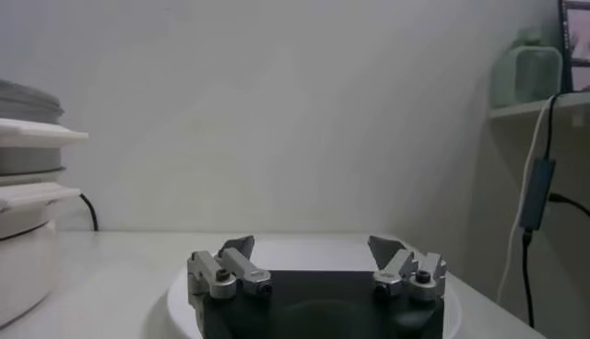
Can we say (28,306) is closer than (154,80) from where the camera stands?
Yes

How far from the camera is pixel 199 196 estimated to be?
0.654m

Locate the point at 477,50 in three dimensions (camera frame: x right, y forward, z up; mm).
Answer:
(421, 706, 284)

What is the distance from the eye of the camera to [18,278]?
0.986 feet

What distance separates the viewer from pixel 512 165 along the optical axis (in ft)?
2.461

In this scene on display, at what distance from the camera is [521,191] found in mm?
762

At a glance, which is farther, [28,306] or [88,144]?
[88,144]

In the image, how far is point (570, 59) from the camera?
0.688 m

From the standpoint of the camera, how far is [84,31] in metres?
0.601

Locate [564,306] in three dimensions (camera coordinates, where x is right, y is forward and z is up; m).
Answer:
(0.699, 0.788, -0.356)

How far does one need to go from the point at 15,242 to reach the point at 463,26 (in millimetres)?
873

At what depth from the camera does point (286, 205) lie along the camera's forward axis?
2.227 feet

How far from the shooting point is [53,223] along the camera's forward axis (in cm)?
35.9

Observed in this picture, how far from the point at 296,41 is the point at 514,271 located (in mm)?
782

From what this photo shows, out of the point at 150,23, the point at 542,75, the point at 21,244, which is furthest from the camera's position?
the point at 542,75

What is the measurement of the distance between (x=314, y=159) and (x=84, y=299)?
1.541 feet

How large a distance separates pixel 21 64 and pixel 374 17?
73.4 cm

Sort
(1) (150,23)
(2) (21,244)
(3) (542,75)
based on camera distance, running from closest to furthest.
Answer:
(2) (21,244), (1) (150,23), (3) (542,75)

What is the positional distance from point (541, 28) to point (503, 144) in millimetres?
284

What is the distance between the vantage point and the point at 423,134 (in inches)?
27.87

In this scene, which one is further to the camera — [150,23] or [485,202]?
[485,202]

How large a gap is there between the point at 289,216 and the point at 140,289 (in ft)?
1.158

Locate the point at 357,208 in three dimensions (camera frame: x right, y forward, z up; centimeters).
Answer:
(13.6, 70.2, -8.8)
